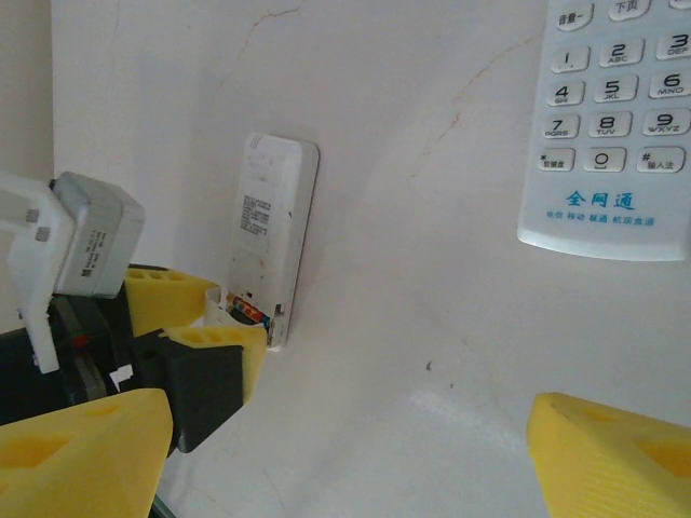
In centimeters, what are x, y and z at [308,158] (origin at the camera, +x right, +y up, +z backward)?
(-1.9, 5.5, -23.2)

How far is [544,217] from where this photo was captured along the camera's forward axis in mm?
141

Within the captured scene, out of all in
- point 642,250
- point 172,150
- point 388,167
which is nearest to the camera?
point 642,250

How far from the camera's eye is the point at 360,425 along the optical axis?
23.1 cm

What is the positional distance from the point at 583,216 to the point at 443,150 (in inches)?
2.84

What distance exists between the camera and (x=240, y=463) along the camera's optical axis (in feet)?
1.013

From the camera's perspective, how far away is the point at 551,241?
141mm

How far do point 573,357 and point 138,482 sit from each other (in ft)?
0.487

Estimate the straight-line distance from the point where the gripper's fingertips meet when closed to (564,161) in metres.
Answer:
0.104

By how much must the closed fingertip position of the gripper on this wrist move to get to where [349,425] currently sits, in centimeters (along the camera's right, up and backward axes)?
(0.2, -5.9, -14.2)

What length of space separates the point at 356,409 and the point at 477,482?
0.232 feet

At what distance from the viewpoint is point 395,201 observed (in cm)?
20.6

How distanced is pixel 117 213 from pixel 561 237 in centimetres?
16.6

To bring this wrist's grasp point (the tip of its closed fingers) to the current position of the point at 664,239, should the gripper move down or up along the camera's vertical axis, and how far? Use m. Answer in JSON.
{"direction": "up", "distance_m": 0.039}

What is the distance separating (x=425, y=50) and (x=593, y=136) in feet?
0.300

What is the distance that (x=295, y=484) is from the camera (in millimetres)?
270

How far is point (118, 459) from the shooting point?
74mm

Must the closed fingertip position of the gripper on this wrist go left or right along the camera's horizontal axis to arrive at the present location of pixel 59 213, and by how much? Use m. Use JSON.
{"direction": "left", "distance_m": 0.109}

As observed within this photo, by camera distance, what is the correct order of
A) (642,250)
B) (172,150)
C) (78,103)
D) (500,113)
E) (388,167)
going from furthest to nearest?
(78,103) → (172,150) → (388,167) → (500,113) → (642,250)

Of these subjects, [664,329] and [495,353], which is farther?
[495,353]

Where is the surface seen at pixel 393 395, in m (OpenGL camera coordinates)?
(0.025, -0.069, -0.214)

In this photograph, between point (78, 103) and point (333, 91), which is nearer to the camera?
point (333, 91)

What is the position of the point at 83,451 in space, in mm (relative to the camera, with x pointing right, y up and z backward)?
(-40, -30, -65)

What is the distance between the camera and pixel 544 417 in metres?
0.087

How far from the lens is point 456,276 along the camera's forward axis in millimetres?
188

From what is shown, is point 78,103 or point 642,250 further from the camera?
point 78,103
